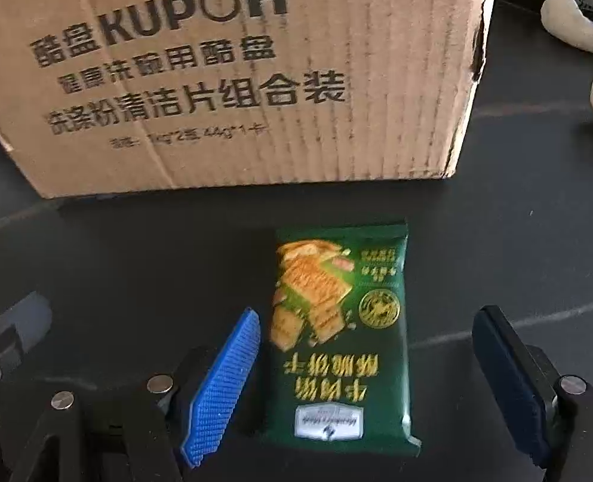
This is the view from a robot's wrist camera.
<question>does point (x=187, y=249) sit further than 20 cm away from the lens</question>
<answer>no</answer>
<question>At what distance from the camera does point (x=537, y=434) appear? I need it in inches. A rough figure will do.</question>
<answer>around 2 in</answer>
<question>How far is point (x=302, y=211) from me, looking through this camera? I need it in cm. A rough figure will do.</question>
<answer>around 16 cm</answer>
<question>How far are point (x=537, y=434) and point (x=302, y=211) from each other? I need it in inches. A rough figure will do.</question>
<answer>around 5 in</answer>
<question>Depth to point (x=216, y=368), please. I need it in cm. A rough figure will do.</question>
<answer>around 9 cm</answer>
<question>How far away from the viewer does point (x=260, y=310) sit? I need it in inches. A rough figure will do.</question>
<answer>around 6 in</answer>
